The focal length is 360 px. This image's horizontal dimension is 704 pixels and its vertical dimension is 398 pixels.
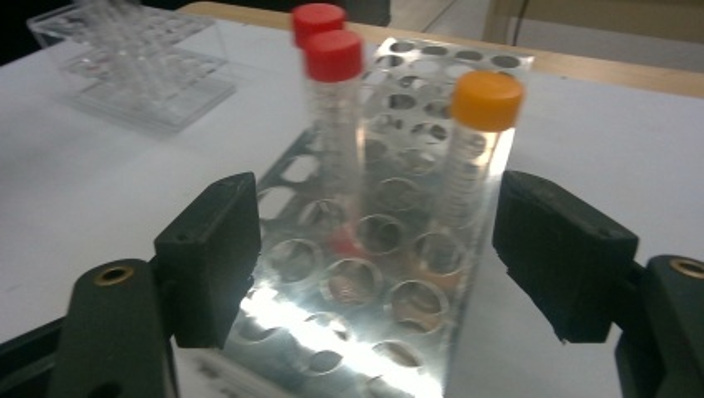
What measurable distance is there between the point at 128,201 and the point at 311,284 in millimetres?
205

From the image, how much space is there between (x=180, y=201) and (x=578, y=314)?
254 millimetres

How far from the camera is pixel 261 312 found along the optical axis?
4.76 inches

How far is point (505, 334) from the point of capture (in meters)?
0.186

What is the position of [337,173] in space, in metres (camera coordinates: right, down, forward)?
(-0.006, -0.011, 0.153)

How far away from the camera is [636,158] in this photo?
10.70 inches

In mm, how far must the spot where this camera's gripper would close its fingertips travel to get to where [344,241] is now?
31

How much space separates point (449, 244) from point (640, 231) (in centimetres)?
17.0

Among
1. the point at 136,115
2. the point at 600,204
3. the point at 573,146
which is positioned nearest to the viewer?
the point at 600,204

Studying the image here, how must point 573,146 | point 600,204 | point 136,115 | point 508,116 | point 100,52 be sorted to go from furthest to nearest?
point 136,115 → point 100,52 → point 573,146 → point 600,204 → point 508,116

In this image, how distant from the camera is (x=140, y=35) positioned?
30.0cm

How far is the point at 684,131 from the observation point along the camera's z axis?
0.289 metres

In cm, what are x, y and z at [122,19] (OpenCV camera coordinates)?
(-21.1, -16.6, 32.9)

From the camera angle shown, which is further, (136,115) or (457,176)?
(136,115)

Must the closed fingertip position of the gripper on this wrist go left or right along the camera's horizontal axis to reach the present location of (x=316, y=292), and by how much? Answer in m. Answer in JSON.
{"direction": "left", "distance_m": 0.021}

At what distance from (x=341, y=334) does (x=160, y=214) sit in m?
0.194

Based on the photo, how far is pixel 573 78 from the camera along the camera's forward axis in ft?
1.155

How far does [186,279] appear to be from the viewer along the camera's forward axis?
0.071 metres

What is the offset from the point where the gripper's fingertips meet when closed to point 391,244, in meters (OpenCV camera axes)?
(0.006, 0.011, 0.025)

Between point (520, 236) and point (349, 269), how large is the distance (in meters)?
0.061

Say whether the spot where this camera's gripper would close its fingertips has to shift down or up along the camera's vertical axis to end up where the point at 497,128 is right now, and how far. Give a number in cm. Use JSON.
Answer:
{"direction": "up", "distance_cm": 2.8}

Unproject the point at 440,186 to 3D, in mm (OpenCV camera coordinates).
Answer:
(38, -5, 154)

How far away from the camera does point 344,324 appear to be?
0.117 meters

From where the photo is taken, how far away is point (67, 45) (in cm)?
47.2

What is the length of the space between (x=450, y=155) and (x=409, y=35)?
16.47 inches

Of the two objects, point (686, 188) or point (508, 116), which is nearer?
point (508, 116)

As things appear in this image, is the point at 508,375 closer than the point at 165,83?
Yes
